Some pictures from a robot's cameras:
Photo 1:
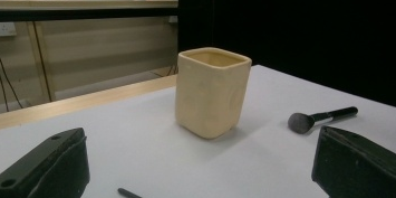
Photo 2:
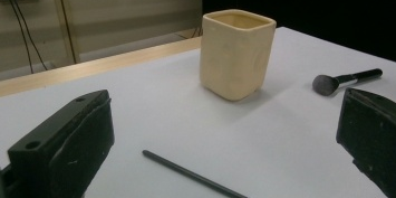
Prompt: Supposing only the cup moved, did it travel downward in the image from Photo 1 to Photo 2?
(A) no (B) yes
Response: A

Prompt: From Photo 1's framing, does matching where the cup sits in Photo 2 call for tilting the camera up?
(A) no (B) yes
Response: A

